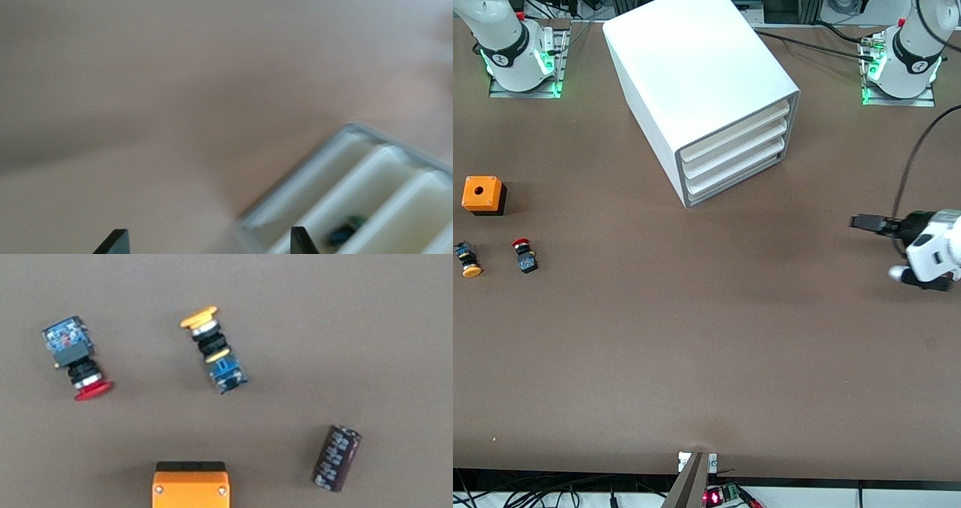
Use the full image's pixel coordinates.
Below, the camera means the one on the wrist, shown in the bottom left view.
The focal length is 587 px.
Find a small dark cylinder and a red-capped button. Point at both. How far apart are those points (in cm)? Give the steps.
Small dark cylinder: at (338, 457), depth ≈ 58.2 cm
Red-capped button: at (76, 359), depth ≈ 55.7 cm
Gap in the image plane ≈ 27.5 cm
Depth gap = 58.2 - 55.7 = 2.5 cm
Total distance = sqrt(gap in the image plane^2 + depth gap^2) = sqrt(27.5^2 + 2.5^2) = 27.6 cm
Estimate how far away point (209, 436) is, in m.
0.599
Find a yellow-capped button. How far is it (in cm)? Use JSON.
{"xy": [216, 350], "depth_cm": 55.7}
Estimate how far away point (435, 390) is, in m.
0.595
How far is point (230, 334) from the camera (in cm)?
58.4
